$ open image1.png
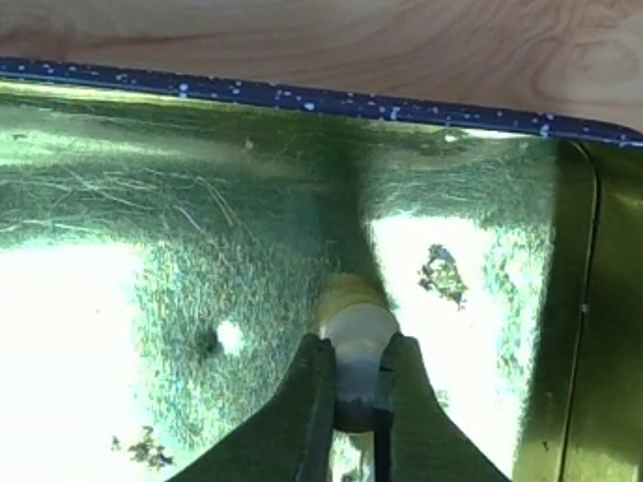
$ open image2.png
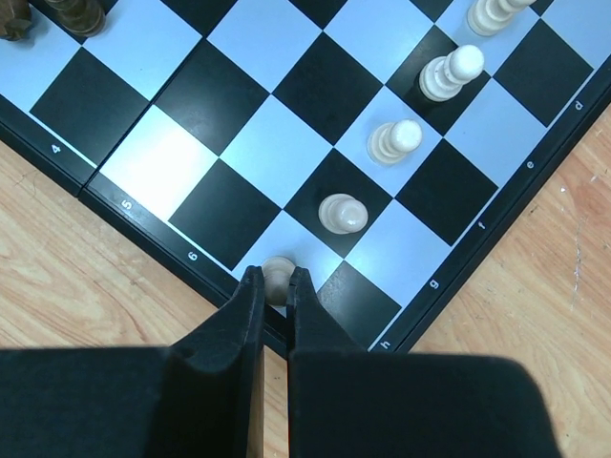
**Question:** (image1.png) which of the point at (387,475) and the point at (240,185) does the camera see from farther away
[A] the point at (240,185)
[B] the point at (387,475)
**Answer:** [A] the point at (240,185)

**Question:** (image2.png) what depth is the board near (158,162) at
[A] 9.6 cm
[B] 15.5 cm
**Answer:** [B] 15.5 cm

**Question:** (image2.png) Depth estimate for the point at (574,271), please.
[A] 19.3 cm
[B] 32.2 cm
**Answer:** [A] 19.3 cm

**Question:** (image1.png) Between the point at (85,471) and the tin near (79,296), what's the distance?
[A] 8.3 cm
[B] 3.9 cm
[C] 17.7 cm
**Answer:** [B] 3.9 cm

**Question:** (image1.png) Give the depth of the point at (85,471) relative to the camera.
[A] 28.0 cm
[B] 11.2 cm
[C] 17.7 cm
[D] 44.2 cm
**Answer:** [C] 17.7 cm

